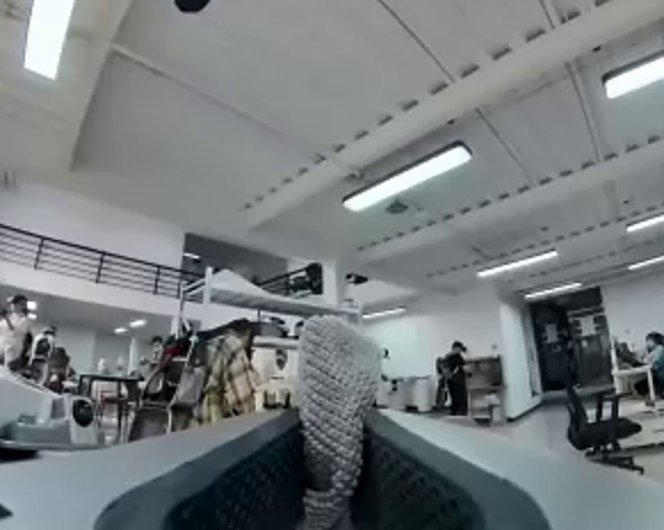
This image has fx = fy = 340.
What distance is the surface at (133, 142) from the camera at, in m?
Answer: 2.65
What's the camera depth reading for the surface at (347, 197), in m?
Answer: 3.04
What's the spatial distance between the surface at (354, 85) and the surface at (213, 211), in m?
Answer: 2.34
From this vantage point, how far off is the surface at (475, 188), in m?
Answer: 3.56
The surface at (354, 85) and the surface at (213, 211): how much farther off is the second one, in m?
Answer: 1.64
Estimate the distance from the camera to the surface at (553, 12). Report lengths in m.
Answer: 1.53
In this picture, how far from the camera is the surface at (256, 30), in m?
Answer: 1.75
